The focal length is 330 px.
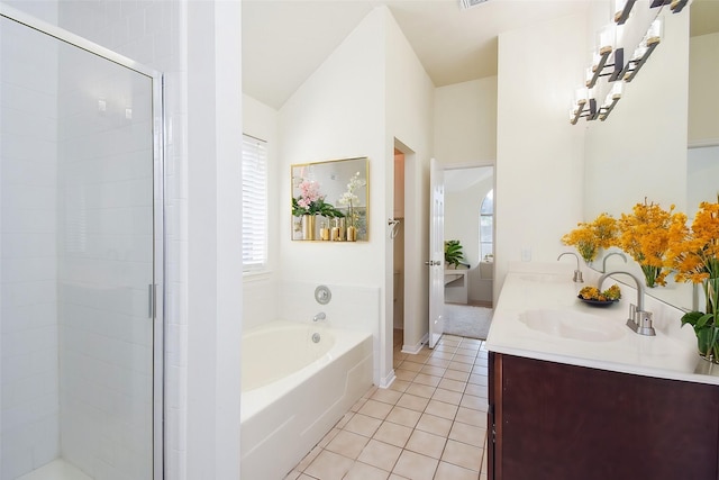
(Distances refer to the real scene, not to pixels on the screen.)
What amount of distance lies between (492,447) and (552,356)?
1.38 ft

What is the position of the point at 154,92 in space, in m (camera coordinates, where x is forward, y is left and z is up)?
(1.24, 0.78, 0.56)

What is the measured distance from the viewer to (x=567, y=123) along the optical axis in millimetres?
2889

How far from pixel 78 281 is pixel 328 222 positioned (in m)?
1.74

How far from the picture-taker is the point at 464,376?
2.87 meters

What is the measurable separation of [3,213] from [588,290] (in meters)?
2.84

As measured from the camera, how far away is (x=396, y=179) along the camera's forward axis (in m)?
4.11

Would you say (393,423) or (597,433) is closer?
(597,433)

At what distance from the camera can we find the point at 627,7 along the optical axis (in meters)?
1.45

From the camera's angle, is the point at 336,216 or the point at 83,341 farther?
the point at 336,216

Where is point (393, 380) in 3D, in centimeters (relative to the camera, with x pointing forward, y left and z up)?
(280, -29, -121)

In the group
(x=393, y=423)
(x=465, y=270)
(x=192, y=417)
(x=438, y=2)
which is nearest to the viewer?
(x=192, y=417)

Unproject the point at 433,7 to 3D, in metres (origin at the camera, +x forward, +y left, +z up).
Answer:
(2.70, -0.61, 1.93)

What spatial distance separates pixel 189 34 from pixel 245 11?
133 cm

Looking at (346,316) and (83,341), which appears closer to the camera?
(83,341)

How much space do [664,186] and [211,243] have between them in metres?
1.81

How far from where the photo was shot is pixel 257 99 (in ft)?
9.45

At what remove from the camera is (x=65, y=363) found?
5.31ft

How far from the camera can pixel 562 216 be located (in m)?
2.91

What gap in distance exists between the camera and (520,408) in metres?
1.03

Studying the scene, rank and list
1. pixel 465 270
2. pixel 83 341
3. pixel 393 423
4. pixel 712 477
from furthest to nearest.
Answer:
pixel 465 270 → pixel 393 423 → pixel 83 341 → pixel 712 477

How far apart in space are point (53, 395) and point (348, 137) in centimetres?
247

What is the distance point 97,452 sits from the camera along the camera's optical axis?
1.49 m
